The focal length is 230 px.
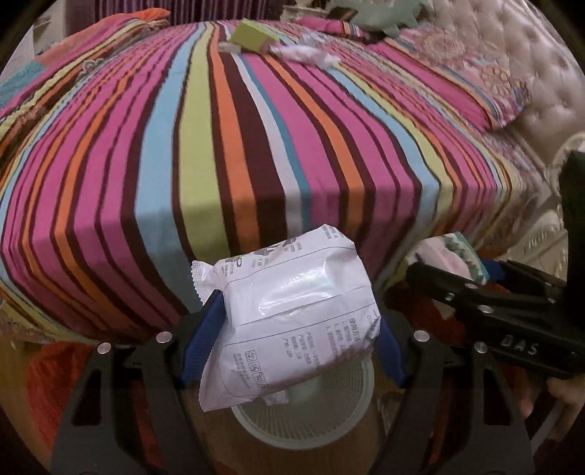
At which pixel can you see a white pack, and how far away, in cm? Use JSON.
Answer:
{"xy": [289, 322], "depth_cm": 9.0}

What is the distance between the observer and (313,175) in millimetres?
176

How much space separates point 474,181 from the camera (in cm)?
24.5

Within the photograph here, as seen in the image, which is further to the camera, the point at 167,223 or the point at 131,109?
the point at 131,109

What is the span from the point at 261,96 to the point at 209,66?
0.163m

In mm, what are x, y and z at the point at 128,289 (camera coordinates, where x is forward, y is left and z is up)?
(169, 156, -49)

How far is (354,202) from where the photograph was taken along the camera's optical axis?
187 millimetres

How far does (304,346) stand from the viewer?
3.41 inches

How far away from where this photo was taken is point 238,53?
1.058 feet

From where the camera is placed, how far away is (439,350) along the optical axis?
6.1 cm

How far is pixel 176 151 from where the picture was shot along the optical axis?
162 millimetres

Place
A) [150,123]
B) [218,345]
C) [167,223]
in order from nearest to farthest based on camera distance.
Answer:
[218,345] → [167,223] → [150,123]

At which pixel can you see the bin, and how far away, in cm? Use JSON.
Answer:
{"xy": [304, 420], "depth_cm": 33.8}

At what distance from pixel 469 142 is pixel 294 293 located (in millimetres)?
458

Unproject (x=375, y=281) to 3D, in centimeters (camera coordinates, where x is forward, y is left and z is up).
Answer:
(33.6, -13.3, -7.1)

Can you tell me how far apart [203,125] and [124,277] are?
15.6 centimetres

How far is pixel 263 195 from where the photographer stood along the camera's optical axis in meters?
0.162

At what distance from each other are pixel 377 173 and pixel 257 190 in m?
0.114

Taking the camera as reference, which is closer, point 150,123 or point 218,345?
point 218,345
